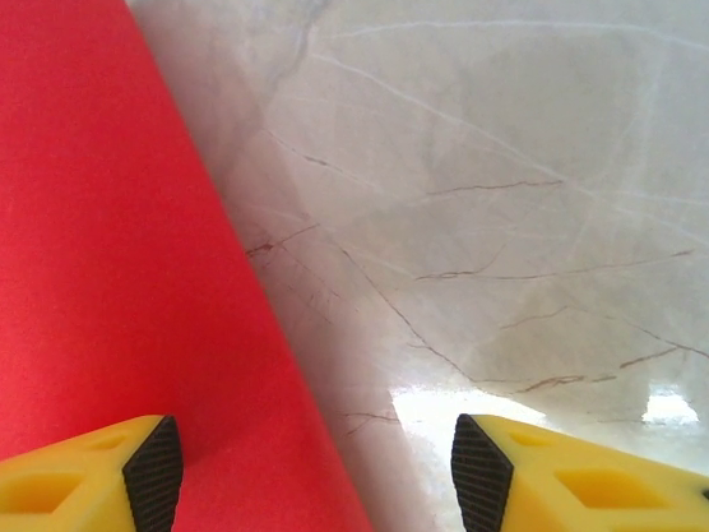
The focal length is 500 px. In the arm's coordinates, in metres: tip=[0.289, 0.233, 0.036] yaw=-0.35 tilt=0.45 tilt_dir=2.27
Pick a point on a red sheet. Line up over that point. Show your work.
Red sheet: pixel (86, 296)
Going straight down, the gripper lands at: (358, 377)
Offset right in the image ≈ -0.042 m
Offset up in the image ≈ 0.026 m
Image right, in the arm's axes = (cos(yaw), sin(yaw)) = (cos(-0.35), sin(-0.35)) = (0.939, -0.343)
Image up, in the arm's axes = (-sin(yaw), cos(yaw)) = (0.343, 0.939)
Move = offset right × image right + offset up × image up = -0.042 × (0.939, -0.343) + 0.026 × (0.343, 0.939) = (-0.031, 0.039) m
Target = tip + move = (0.289, 0.233) + (-0.031, 0.039) = (0.258, 0.272) m
Distance to move = √((-0.031)² + 0.039²) = 0.050 m
Lined up before moving (within 0.02 m)? 0.050 ≥ 0.02, so no
